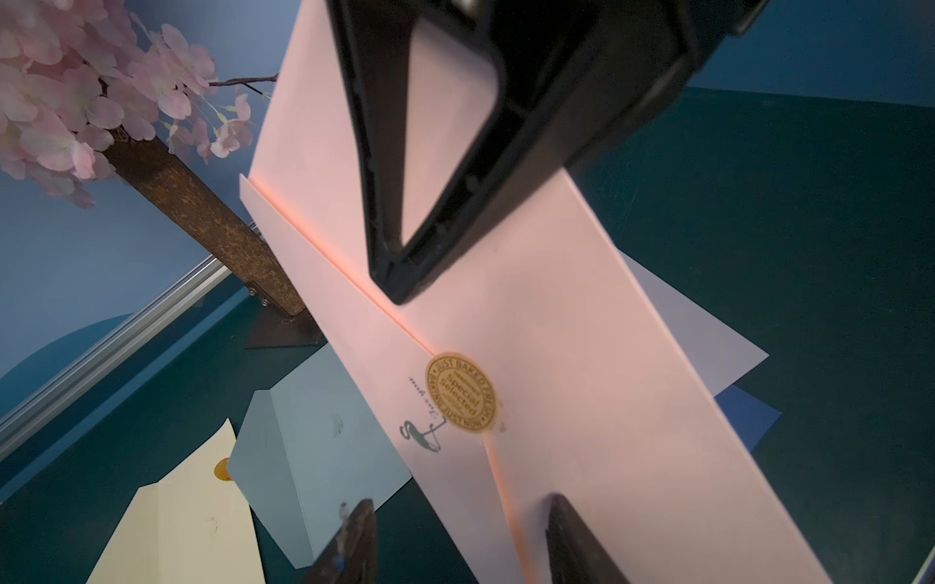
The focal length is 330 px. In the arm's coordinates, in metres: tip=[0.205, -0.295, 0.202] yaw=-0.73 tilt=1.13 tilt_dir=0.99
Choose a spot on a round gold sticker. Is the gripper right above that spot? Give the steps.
Round gold sticker: pixel (460, 392)
Spot straight below the gripper: (487, 517)
Error right in the image: about 0.002 m
Error up in the image: about 0.030 m
Image right, in the arm's axes = (cos(yaw), sin(yaw)) = (cos(-0.73), sin(-0.73)) = (0.745, -0.667)
Image up, in the arm's axes = (-sin(yaw), cos(yaw)) = (0.667, 0.745)
Move = error right * image right + error up * image up = 0.002 * (0.745, -0.667) + 0.030 * (0.667, 0.745) = (0.021, 0.021) m
Goal = tip + move = (0.205, -0.295) + (0.021, 0.021) = (0.226, -0.274) m
Distance to move = sqrt(0.021^2 + 0.021^2) = 0.030 m
Lined up (within 0.02 m)? 0.030 >= 0.02, so no
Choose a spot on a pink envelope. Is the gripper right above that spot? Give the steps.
Pink envelope: pixel (556, 354)
Spot straight below the gripper: (487, 517)
Error right in the image: about 0.033 m
Error up in the image: about 0.026 m
Image right, in the arm's axes = (cos(yaw), sin(yaw)) = (cos(-0.73), sin(-0.73)) = (0.745, -0.667)
Image up, in the arm's axes = (-sin(yaw), cos(yaw)) = (0.667, 0.745)
Move = error right * image right + error up * image up = 0.033 * (0.745, -0.667) + 0.026 * (0.667, 0.745) = (0.042, -0.003) m
Goal = tip + move = (0.205, -0.295) + (0.042, -0.003) = (0.247, -0.298) m
Distance to move = sqrt(0.042^2 + (-0.003)^2) = 0.042 m
Lined up (within 0.02 m)? 0.042 >= 0.02, so no
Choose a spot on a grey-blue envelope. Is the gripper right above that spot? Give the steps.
Grey-blue envelope: pixel (313, 444)
Spot straight below the gripper: (487, 517)
Error right in the image: about -0.230 m
Error up in the image: about 0.092 m
Image right, in the arm's axes = (cos(yaw), sin(yaw)) = (cos(-0.73), sin(-0.73)) = (0.745, -0.667)
Image up, in the arm's axes = (-sin(yaw), cos(yaw)) = (0.667, 0.745)
Move = error right * image right + error up * image up = -0.230 * (0.745, -0.667) + 0.092 * (0.667, 0.745) = (-0.110, 0.222) m
Goal = tip + move = (0.205, -0.295) + (-0.110, 0.222) = (0.095, -0.073) m
Distance to move = sqrt((-0.110)^2 + 0.222^2) = 0.248 m
Lined up (within 0.02 m)? 0.248 >= 0.02, so no
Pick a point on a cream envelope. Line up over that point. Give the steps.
Cream envelope: pixel (177, 531)
Spot straight below the gripper: (487, 517)
Error right in the image: about -0.388 m
Error up in the image: about 0.022 m, after correcting for the viewing angle (in raw pixels, the point is below the landing spot)
Image right, in the arm's axes = (cos(yaw), sin(yaw)) = (cos(-0.73), sin(-0.73)) = (0.745, -0.667)
Image up, in the arm's axes = (-sin(yaw), cos(yaw)) = (0.667, 0.745)
Move = error right * image right + error up * image up = -0.388 * (0.745, -0.667) + 0.022 * (0.667, 0.745) = (-0.274, 0.275) m
Goal = tip + move = (0.205, -0.295) + (-0.274, 0.275) = (-0.069, -0.020) m
Distance to move = sqrt((-0.274)^2 + 0.275^2) = 0.388 m
Lined up before the move (within 0.02 m)? 0.388 >= 0.02, so no
